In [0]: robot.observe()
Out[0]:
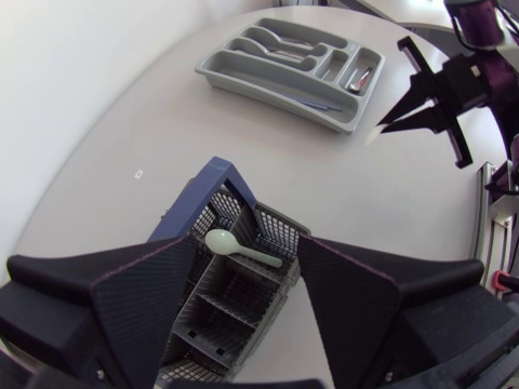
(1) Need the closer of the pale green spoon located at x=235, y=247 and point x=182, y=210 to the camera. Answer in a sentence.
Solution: In the depth comparison of the pale green spoon located at x=235, y=247 and point x=182, y=210, the closer one is point x=182, y=210.
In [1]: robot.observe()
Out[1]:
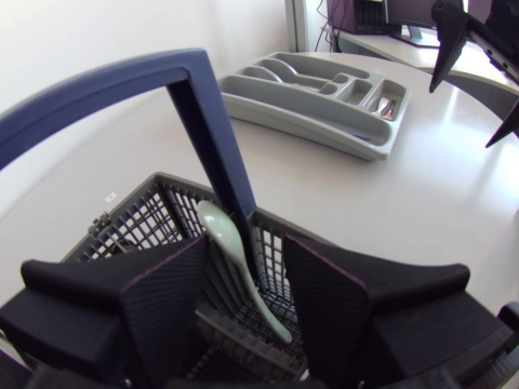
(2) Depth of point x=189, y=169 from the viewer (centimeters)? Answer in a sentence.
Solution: The estimated depth of point x=189, y=169 from the camera is 35.6 cm.
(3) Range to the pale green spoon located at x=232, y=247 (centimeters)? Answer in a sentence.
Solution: Looking through the camera, the pale green spoon located at x=232, y=247 is about 10.6 cm away.
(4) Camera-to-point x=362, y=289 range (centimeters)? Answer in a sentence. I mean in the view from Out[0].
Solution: Point x=362, y=289 has a depth from the camera of 5.8 cm.
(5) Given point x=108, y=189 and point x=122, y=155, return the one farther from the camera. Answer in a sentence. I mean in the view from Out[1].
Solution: Checking point x=108, y=189 against point x=122, y=155, the farther from the camera turns out to be point x=122, y=155.
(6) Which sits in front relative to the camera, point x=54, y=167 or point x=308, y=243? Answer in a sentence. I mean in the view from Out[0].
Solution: Of point x=54, y=167 and point x=308, y=243, nearest the camera position is point x=308, y=243.
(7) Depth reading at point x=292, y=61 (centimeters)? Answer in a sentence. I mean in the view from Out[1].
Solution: The depth of point x=292, y=61 is 55.5 cm.
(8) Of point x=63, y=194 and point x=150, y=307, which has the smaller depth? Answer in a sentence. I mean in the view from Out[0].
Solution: Point x=63, y=194 and point x=150, y=307 differ in depth, and the closer of them is point x=150, y=307.
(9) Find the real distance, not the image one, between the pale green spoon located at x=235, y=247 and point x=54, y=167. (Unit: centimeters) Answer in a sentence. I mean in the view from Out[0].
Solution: The Euclidean distance from the pale green spoon located at x=235, y=247 to point x=54, y=167 measures 57.5 cm.
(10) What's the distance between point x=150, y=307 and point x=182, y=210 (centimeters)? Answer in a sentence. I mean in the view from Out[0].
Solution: A string stretched from point x=150, y=307 to point x=182, y=210 would measure 9.2 cm.
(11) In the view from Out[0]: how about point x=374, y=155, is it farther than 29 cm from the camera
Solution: Yes.
